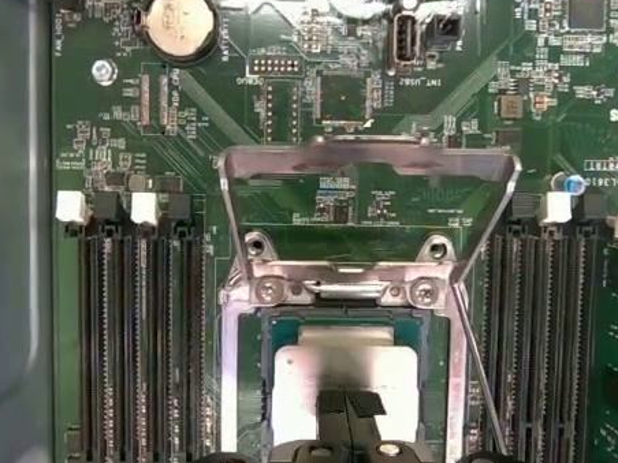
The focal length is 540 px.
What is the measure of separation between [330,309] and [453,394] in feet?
0.156

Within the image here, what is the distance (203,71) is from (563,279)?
12.8cm

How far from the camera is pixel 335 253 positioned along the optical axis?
0.169 metres

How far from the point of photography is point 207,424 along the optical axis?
0.566 feet

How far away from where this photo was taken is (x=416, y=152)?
0.545 feet

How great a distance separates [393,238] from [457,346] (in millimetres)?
39

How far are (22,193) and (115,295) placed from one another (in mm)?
40

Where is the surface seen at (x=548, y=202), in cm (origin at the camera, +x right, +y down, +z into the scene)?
(6.7, -0.8, 14.9)

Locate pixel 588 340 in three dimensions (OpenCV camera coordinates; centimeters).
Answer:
(8.6, 3.4, 16.7)

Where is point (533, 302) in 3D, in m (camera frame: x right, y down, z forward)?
(0.070, 0.022, 0.168)

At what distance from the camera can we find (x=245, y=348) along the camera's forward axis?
0.169 meters

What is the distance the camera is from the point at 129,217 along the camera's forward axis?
15.8 cm

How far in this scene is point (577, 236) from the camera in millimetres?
157

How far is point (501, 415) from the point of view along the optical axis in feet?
0.567

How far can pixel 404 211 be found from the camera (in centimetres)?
16.8

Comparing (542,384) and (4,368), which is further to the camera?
(542,384)

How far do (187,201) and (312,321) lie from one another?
5.2cm

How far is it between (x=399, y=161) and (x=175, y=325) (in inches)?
3.37

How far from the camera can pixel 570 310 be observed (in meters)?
0.167

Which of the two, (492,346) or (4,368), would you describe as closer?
(4,368)
